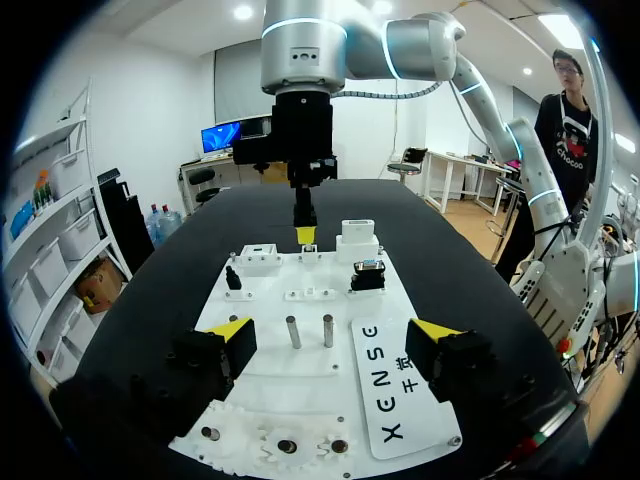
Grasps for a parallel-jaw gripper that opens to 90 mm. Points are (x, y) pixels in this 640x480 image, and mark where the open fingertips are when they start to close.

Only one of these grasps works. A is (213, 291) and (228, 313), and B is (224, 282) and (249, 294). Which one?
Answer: B

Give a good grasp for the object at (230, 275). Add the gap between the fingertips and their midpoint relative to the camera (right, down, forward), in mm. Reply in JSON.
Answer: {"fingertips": [[219, 295], [251, 280]], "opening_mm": 46, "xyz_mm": [-116, 54, 239]}

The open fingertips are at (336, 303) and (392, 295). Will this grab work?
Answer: No

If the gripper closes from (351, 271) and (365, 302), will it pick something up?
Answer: Yes

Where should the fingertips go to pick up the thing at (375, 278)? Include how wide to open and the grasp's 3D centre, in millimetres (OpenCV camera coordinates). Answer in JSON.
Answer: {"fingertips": [[339, 287], [391, 280]], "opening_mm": 64, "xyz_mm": [44, 47, 245]}

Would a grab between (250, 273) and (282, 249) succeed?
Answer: Yes

